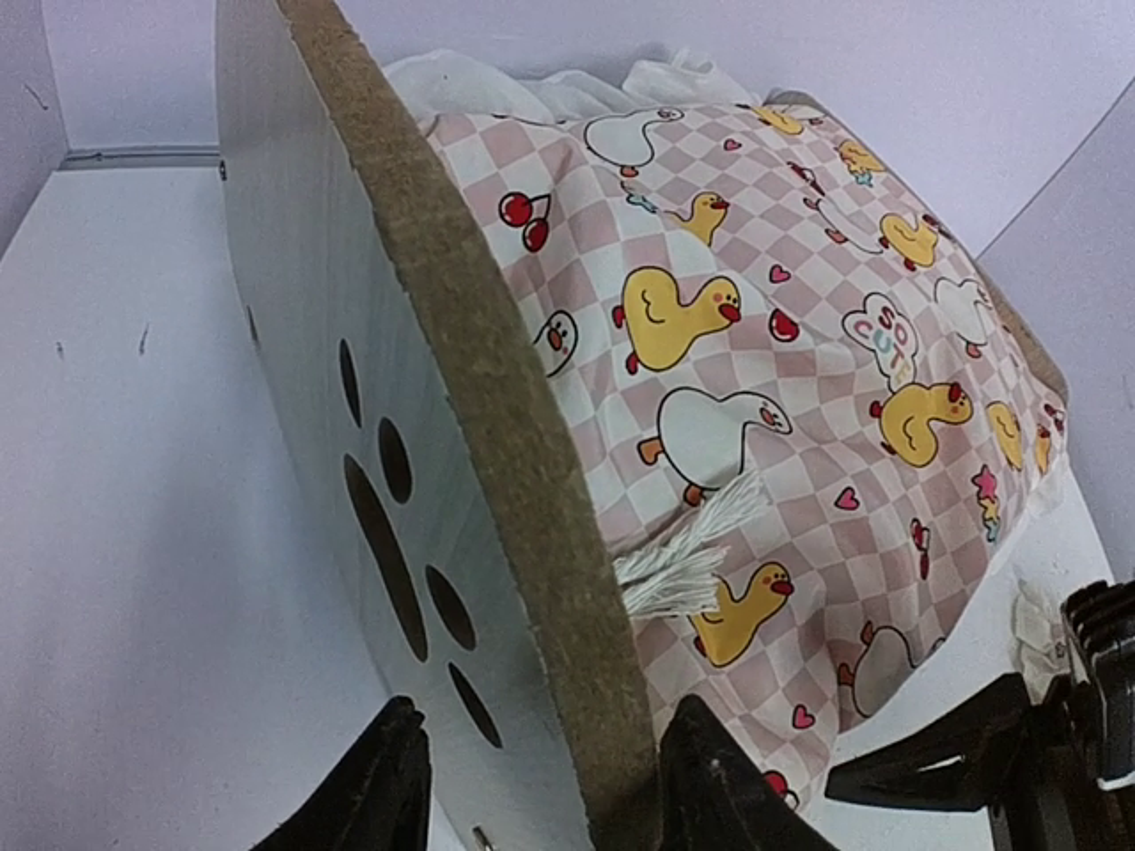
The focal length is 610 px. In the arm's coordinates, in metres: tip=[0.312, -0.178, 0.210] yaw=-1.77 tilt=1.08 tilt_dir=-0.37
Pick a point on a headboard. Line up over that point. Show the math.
Headboard: pixel (516, 444)
Where the gripper would land: (547, 728)
Offset right in the picture ≈ -0.018 m
Offset up in the picture ≈ 0.024 m
Picture right, in the arm's axes = (cos(yaw), sin(yaw)) = (cos(-1.77), sin(-1.77)) = (-0.198, -0.980)
Picture up, in the arm's axes = (-sin(yaw), cos(yaw)) = (0.980, -0.198)
Move = offset right · picture right + offset up · picture up = -0.018 · (-0.198, -0.980) + 0.024 · (0.980, -0.198) = (0.027, 0.013) m
Target = tip + move = (0.312, -0.178) + (0.027, 0.013) = (0.339, -0.165) m
Length of the move = √(0.027² + 0.013²) = 0.030 m
Lined up already (within 0.02 m)? 0.030 ≥ 0.02, so no
